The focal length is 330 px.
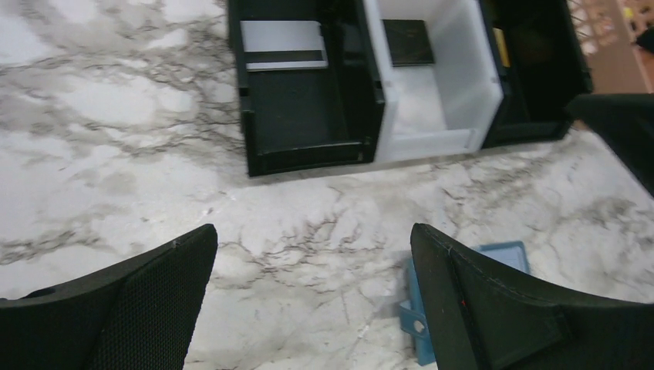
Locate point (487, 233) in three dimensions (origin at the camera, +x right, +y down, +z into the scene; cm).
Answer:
(17.7, 5.0, 37.6)

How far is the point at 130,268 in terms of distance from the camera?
91 mm

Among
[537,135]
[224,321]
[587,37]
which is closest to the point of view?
[224,321]

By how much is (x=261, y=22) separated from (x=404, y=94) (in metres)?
0.173

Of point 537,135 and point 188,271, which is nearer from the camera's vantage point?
point 188,271

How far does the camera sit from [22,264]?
265mm

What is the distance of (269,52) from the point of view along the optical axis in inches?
13.43

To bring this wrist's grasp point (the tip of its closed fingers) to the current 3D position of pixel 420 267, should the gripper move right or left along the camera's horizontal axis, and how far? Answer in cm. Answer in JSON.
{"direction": "right", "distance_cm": 4.4}

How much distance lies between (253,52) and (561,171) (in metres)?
0.397

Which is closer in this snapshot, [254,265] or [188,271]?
[188,271]

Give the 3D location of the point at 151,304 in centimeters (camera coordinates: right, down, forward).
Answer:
(-5.0, 3.2, 9.3)

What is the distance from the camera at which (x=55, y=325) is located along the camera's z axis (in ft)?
0.198

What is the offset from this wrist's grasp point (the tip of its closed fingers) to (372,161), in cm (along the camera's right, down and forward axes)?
(4.8, -4.5, 17.3)

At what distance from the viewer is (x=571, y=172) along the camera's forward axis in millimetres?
422

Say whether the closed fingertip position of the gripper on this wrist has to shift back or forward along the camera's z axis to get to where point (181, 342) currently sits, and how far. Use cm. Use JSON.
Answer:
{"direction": "back", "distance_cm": 3.7}

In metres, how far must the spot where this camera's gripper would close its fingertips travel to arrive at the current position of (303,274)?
0.181

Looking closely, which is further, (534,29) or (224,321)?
(534,29)

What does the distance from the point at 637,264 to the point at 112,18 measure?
2.168 ft

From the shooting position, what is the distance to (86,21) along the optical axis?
31.1cm

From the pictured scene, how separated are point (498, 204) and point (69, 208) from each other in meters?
0.430

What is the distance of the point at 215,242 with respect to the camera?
148mm

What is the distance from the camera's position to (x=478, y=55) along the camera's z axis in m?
0.328

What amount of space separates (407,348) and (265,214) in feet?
0.632

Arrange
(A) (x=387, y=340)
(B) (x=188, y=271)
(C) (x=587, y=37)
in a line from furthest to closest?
(C) (x=587, y=37)
(A) (x=387, y=340)
(B) (x=188, y=271)

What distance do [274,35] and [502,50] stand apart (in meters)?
0.292

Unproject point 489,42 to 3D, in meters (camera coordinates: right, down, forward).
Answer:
(0.156, -0.144, 0.324)

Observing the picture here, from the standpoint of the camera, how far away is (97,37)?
31.1cm
